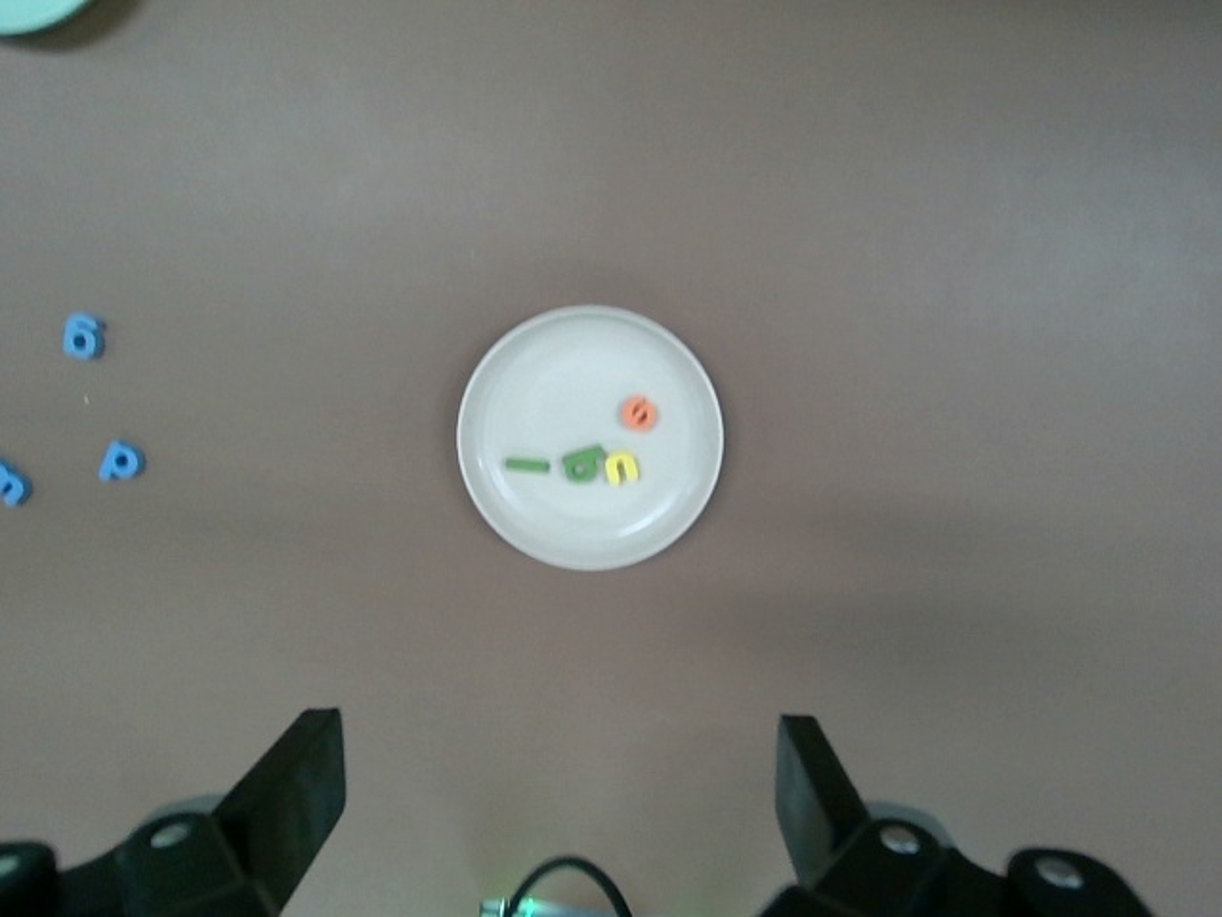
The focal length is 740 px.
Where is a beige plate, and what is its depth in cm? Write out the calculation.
Pixel: (556, 383)
Opposite edges: (457, 438), (724, 438)
Apparent size = 724 - 457 = 267 px
Physical size ≈ 20.1 cm
Distance from the camera = focal length × physical size / apparent size = 740 × 20.1 / 267 = 55.7 cm
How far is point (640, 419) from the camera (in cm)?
56.8
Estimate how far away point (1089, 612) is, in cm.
60.1
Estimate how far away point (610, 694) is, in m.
0.625
